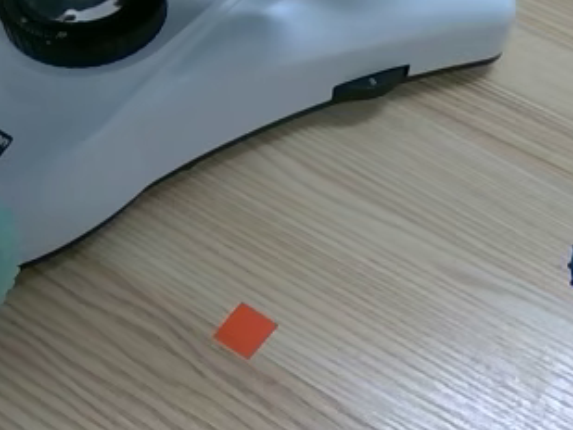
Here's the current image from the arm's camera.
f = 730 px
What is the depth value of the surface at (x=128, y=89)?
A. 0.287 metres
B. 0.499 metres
A
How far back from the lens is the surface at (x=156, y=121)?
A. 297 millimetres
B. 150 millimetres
A
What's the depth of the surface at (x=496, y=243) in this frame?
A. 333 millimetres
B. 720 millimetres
A
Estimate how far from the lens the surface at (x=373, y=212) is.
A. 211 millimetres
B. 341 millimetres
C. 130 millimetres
B
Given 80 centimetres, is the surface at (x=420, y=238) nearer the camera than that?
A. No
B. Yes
B
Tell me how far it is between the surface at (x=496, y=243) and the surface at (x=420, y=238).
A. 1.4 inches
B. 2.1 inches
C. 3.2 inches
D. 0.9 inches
A
